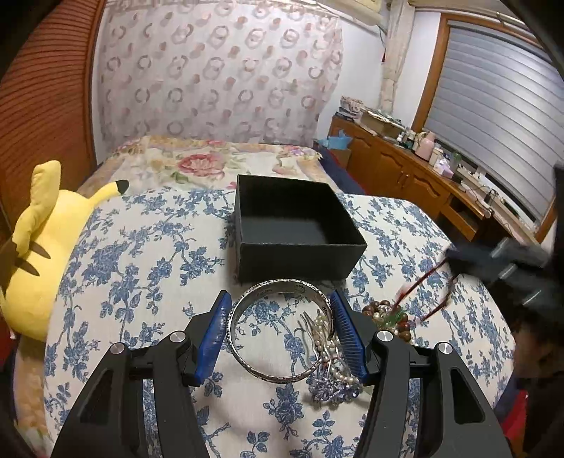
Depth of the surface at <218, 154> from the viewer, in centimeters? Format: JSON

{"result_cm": 112.9}

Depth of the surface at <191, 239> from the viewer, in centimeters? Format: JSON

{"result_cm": 24.6}

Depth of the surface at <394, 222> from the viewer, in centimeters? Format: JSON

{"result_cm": 38.1}

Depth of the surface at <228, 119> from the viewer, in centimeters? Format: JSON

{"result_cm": 177.5}

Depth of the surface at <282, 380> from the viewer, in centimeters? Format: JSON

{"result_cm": 10.2}

